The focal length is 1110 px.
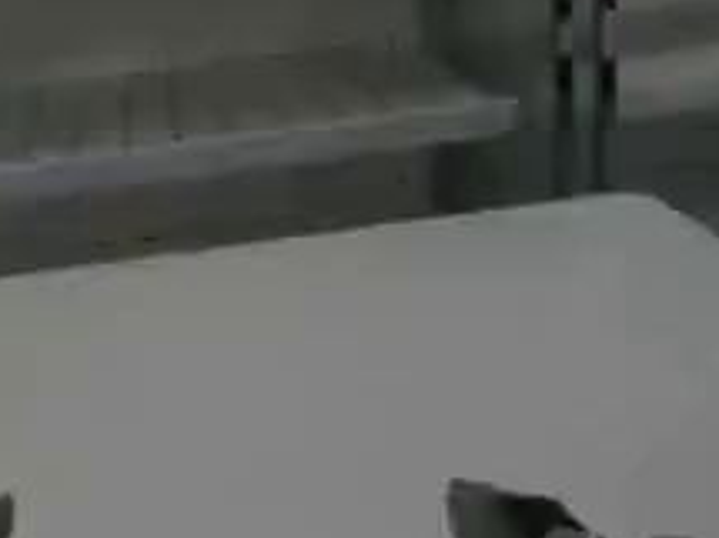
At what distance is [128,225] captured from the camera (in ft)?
5.066

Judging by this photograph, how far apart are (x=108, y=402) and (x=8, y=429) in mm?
45

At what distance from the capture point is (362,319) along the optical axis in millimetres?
549

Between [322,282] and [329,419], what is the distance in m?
0.154

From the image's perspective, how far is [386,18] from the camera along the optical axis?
1.556m

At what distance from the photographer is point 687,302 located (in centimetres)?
54.1

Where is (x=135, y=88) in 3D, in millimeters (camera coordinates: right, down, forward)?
(-298, -238, 1440)

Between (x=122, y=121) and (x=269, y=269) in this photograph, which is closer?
(x=269, y=269)

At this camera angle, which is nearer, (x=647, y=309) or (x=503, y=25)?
(x=647, y=309)

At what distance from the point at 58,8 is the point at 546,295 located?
1.099 metres

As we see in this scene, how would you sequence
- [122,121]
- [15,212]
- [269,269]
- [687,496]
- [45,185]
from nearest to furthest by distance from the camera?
[687,496], [269,269], [45,185], [122,121], [15,212]

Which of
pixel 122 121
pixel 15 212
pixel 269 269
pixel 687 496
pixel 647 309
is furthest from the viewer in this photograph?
pixel 15 212

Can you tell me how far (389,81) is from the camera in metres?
1.378

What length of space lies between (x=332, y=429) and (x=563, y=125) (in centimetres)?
76.6

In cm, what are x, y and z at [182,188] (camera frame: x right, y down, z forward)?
(-25.2, -11.2, 153.7)

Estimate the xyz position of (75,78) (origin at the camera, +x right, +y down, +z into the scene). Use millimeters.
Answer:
(-397, -265, 1506)

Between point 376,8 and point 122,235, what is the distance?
1.555 feet

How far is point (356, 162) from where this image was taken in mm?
1576

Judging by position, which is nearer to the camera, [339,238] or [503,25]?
[339,238]

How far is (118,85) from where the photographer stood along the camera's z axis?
1.468m

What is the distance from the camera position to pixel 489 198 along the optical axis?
4.699ft

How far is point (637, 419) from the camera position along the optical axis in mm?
439

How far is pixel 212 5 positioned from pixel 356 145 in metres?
0.417
